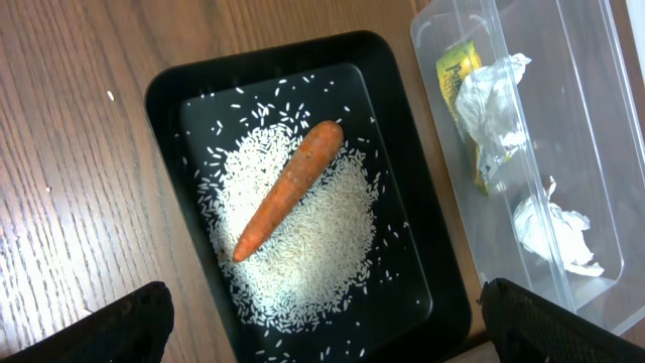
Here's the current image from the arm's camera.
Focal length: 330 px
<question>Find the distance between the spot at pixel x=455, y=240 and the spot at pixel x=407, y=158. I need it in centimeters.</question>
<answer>10.5</answer>
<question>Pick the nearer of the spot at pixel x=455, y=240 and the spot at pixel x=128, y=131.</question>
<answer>spot at pixel x=128, y=131</answer>
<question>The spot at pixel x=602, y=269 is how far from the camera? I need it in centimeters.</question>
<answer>31.1</answer>
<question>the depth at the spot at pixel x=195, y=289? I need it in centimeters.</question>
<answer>24.5</answer>
